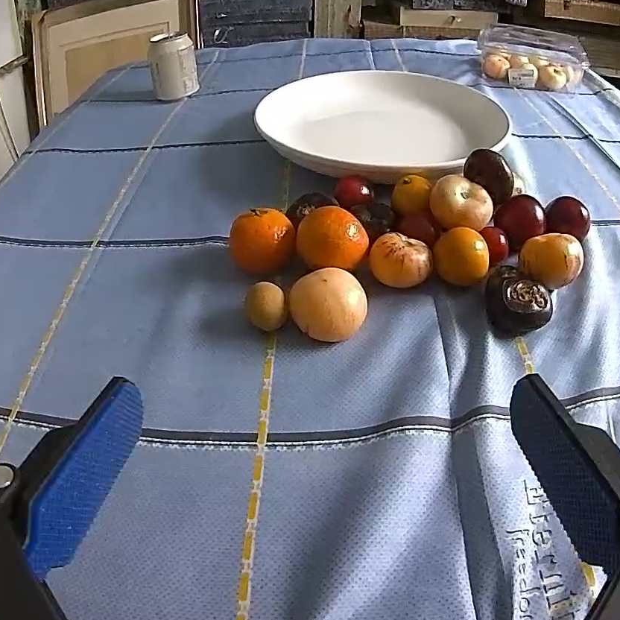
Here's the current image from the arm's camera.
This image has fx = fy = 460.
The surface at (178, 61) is 5.7 centimeters above the tabletop.
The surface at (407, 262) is 2.5 centimeters above the tabletop.
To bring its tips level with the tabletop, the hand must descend 10.1 centimeters.
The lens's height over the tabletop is 21.1 centimeters.
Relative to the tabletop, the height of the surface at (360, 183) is 2.6 centimeters.
